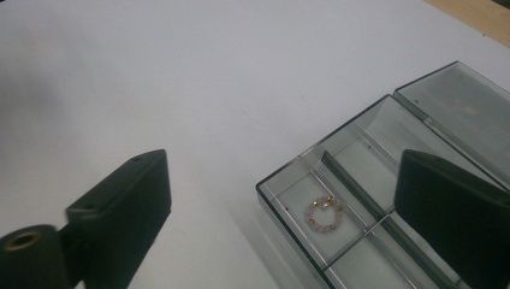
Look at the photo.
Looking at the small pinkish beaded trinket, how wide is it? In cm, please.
~2.6 centimeters
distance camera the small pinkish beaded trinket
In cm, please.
~19.8 centimeters
